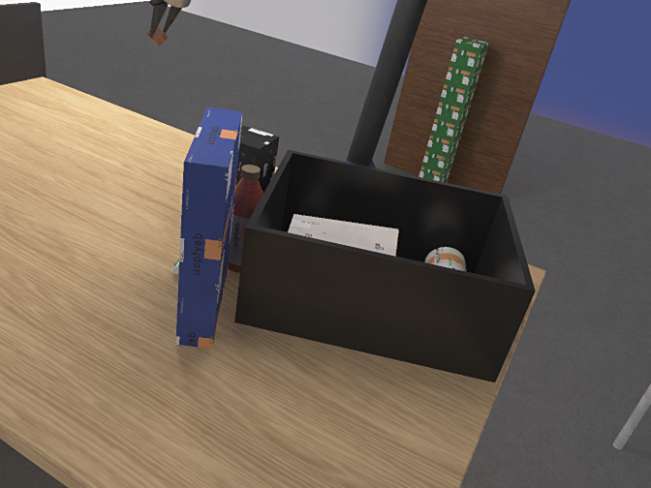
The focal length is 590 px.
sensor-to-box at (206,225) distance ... 28.6 in
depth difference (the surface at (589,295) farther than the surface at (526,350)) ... 16.3 in
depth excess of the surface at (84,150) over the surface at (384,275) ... 19.4 in
